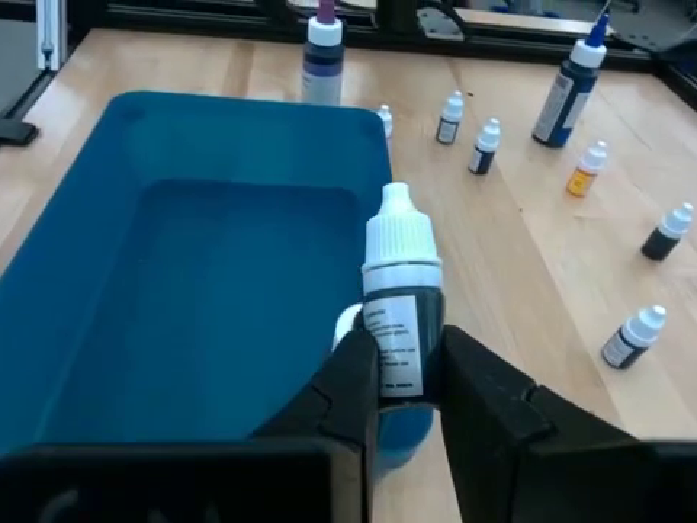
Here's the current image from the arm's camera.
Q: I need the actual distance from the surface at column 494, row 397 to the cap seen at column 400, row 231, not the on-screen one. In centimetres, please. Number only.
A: 4.2
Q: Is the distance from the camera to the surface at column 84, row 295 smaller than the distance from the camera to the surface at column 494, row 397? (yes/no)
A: no
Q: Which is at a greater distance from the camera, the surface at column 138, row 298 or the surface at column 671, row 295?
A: surface at column 671, row 295
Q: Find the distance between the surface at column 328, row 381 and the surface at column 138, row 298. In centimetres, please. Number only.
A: 24.5
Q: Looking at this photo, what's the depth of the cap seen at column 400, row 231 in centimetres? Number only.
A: 10.1
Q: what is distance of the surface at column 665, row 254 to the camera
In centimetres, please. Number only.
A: 35.7
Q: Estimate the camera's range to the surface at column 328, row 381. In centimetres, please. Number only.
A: 7.6
